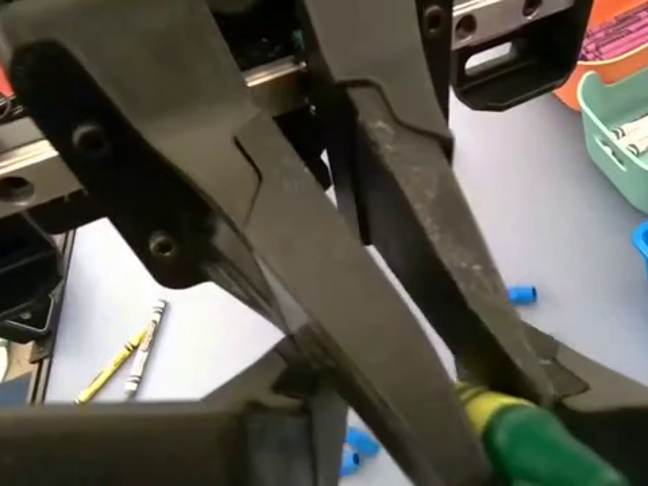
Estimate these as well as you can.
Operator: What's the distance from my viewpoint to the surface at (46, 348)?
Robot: 440 millimeters
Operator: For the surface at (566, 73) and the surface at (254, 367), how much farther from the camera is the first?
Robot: 54 millimeters
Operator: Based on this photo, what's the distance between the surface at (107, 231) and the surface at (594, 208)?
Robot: 478 millimeters
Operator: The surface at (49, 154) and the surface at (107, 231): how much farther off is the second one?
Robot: 420 millimeters
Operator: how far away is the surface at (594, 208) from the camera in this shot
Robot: 284 millimeters
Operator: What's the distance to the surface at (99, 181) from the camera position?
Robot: 75 millimeters
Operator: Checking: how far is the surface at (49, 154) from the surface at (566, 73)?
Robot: 132 millimeters
